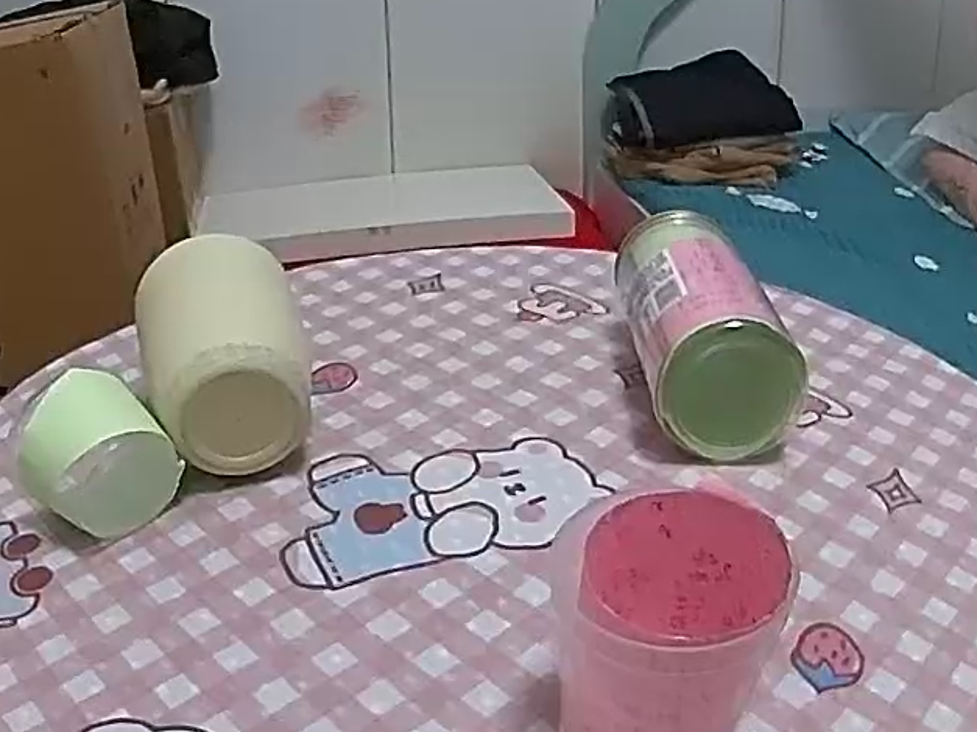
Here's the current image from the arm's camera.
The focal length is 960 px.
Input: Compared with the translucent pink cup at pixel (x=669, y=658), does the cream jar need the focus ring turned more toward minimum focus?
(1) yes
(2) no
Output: 2
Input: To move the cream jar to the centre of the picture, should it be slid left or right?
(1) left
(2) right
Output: 2
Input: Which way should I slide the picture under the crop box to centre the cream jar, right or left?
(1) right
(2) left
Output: 1
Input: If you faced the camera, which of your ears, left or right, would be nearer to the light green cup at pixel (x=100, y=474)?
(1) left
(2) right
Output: 2
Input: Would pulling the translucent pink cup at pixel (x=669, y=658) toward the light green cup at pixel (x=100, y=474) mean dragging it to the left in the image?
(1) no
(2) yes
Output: 2
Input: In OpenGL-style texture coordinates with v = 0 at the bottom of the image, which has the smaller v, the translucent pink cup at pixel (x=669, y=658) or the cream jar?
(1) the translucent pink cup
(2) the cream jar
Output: 1
